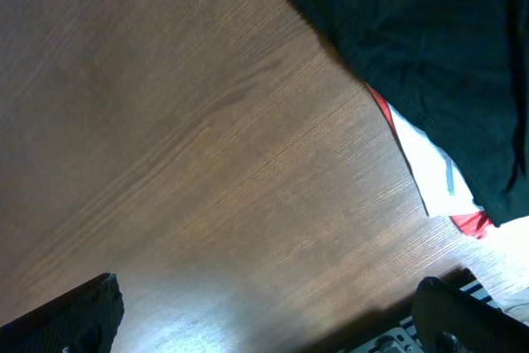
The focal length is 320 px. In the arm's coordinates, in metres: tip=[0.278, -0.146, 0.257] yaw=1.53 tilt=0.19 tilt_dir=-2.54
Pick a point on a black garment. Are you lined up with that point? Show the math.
Black garment: pixel (471, 63)
Where the gripper would land: (297, 140)
Offset right in the picture ~ 0.158 m
Offset up in the picture ~ 0.080 m
Picture right, in the arm's axes = (cos(yaw), sin(yaw)) = (cos(1.53), sin(1.53)) = (0.041, 0.999)
Picture up, in the arm's axes = (-sin(yaw), cos(yaw)) = (-0.999, 0.041)
Move = offset right * picture right + offset up * picture up = 0.158 * (0.041, 0.999) + 0.080 * (-0.999, 0.041) = (-0.073, 0.161) m
Target = tip + move = (0.278, -0.146) + (-0.073, 0.161) = (0.205, 0.015) m
Length of the move = sqrt((-0.073)**2 + 0.161**2) = 0.177 m
Lined up (within 0.02 m)? 0.177 >= 0.02, so no
